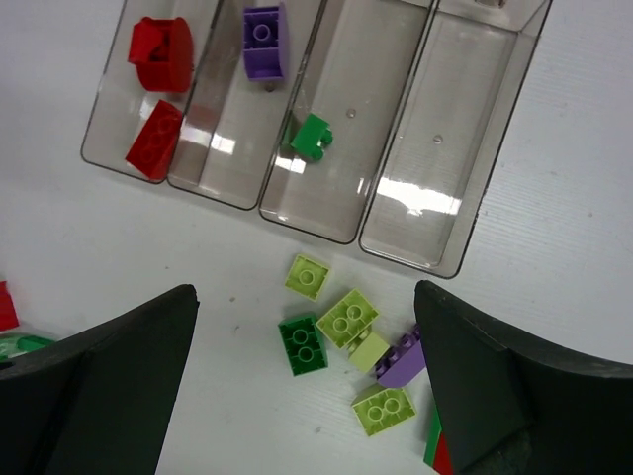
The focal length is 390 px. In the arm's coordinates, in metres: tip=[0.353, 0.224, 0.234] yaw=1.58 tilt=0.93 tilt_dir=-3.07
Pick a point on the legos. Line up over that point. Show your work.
Legos: at (346, 314)
Spot straight below the gripper: (336, 273)
Gap right in the image ≈ 0.010 m
Gap up in the image ≈ -0.035 m
Image right, in the arm's axes = (cos(yaw), sin(yaw)) = (cos(1.58), sin(1.58)) = (-0.009, 1.000)
Image up, in the arm's axes = (-sin(yaw), cos(yaw)) = (-1.000, -0.009)
Move = gap right × image right + gap up × image up = 0.010 × (-0.009, 1.000) + (-0.035) × (-1.000, -0.009) = (0.035, 0.010) m
Goal = tip + move = (0.353, 0.224) + (0.035, 0.010) = (0.388, 0.234) m
Length of the move = √(0.035² + 0.010²) = 0.036 m
Already lined up (within 0.02 m)? 0.036 ≥ 0.02, so no
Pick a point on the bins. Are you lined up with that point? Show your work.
Bins: at (465, 148)
Spot straight below the gripper: (336, 273)
Gap right in the image ≈ 0.116 m
Gap up in the image ≈ 0.108 m
Image right, in the arm's axes = (cos(yaw), sin(yaw)) = (cos(1.58), sin(1.58)) = (-0.009, 1.000)
Image up, in the arm's axes = (-sin(yaw), cos(yaw)) = (-1.000, -0.009)
Move = gap right × image right + gap up × image up = 0.116 × (-0.009, 1.000) + 0.108 × (-1.000, -0.009) = (-0.109, 0.115) m
Goal = tip + move = (0.353, 0.224) + (-0.109, 0.115) = (0.244, 0.339) m
Length of the move = √((-0.109)² + 0.115²) = 0.158 m
Lined up (within 0.02 m)? 0.158 ≥ 0.02, so no
